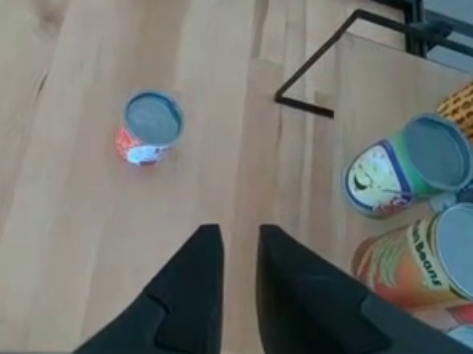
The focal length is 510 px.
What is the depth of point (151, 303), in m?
0.07
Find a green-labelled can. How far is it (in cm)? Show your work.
Position in the image: (413, 166)
Endpoints: (394, 134), (419, 201)
Apparent span = √((419 - 394)² + (201 - 134)²) = 72 px
True span ≈ 5.6 cm
Depth = focal length · true span / apparent span = 510 · 5.6 / 72 = 39.7 cm
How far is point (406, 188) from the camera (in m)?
0.40
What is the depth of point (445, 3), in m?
2.31
